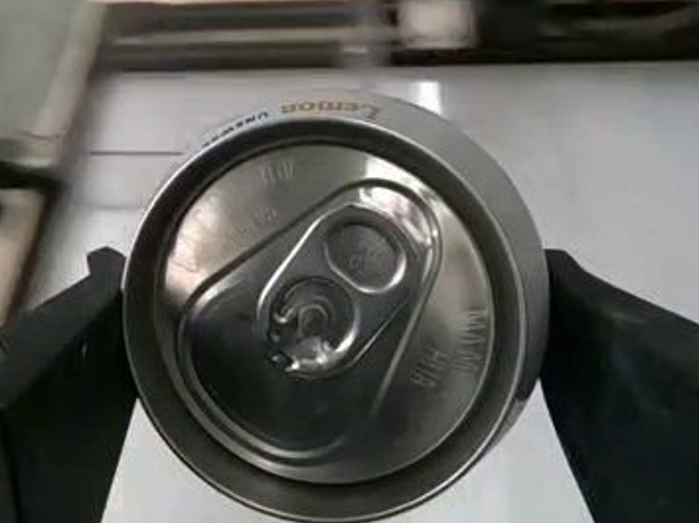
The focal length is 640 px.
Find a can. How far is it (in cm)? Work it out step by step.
Location: (334, 279)
Opposite edges: (182, 458), (487, 154)
Apparent span = sqrt((487 - 182)**2 + (458 - 154)**2) = 431 px
Physical span ~ 6.1 cm
Depth = focal length * physical span / apparent span = 640 * 6.1 / 431 = 9.1 cm
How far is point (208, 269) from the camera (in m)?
0.091
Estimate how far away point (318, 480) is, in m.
0.089
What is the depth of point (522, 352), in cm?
8.6
